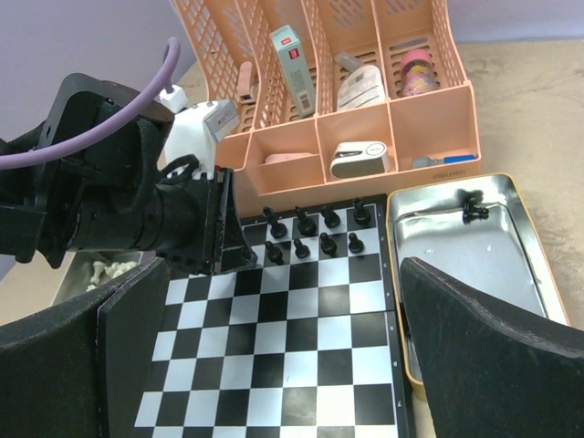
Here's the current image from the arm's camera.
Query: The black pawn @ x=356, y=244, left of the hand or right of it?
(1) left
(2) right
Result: (2)
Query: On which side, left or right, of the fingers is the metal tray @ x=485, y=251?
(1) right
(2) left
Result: (1)
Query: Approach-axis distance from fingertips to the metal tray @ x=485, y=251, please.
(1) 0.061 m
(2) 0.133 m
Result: (2)
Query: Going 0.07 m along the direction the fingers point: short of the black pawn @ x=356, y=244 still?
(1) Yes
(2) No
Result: (1)
